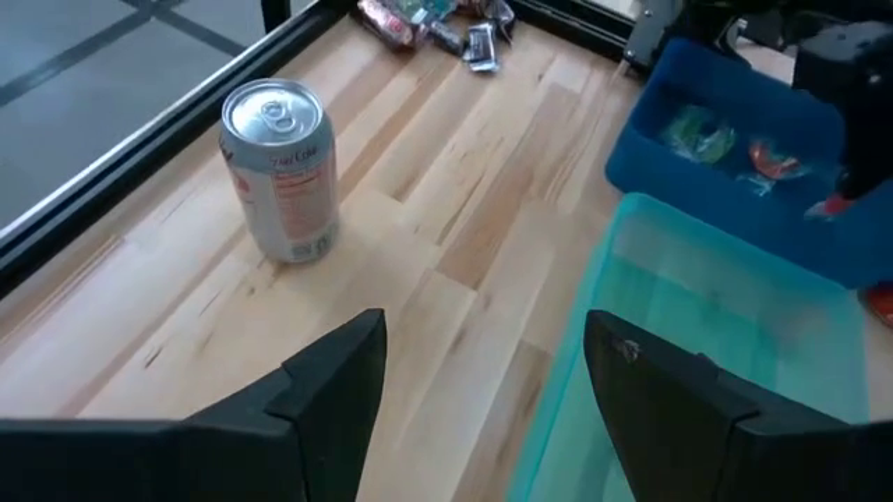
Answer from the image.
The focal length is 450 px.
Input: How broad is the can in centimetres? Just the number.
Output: 5.9
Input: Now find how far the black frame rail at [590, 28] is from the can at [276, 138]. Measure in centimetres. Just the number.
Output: 46.4
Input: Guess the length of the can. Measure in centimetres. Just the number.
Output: 12.4
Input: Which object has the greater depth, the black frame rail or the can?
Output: black frame rail
